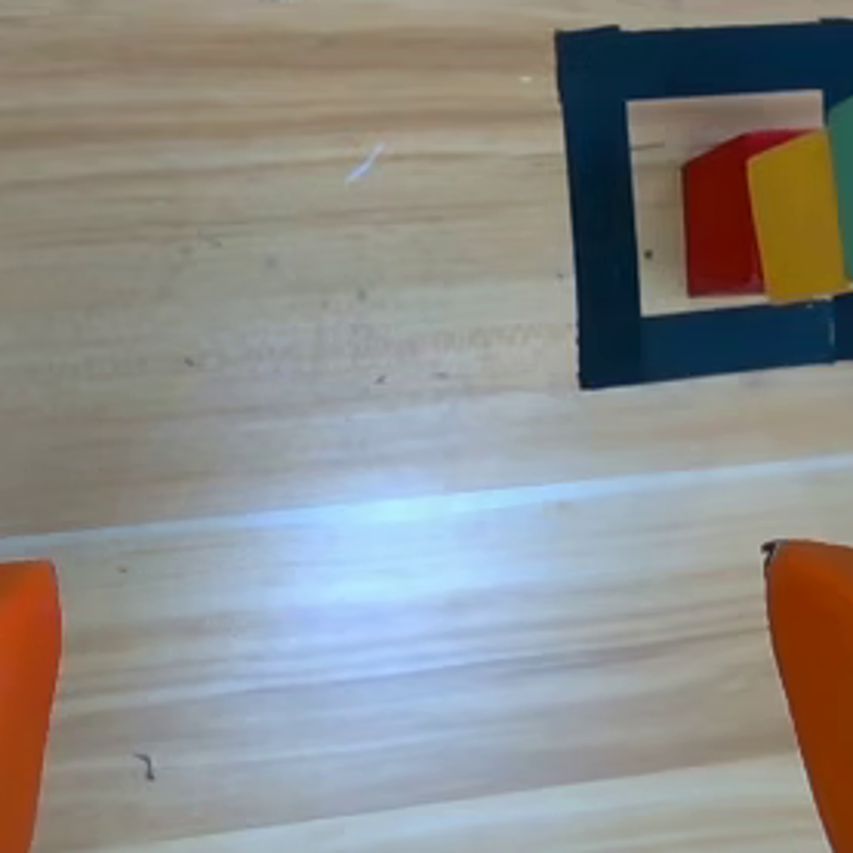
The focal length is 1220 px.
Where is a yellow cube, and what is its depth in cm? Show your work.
Position in the image: (792, 189)
Endpoints: (786, 144), (806, 296)
Span in the image = √((806 − 786)² + (296 − 144)²) = 153 px
Physical span ≈ 3.8 cm
Distance = focal length × physical span / span in the image = 1220 × 3.8 / 153 = 30.3 cm
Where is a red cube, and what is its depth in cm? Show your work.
Position in the image: (725, 266)
Endpoints: (741, 138), (749, 295)
Span in the image = √((749 − 741)² + (295 − 138)²) = 157 px
Physical span ≈ 4.2 cm
Distance = focal length × physical span / span in the image = 1220 × 4.2 / 157 = 32.6 cm
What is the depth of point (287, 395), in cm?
34.4
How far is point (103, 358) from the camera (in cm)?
33.5
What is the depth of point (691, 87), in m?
0.355
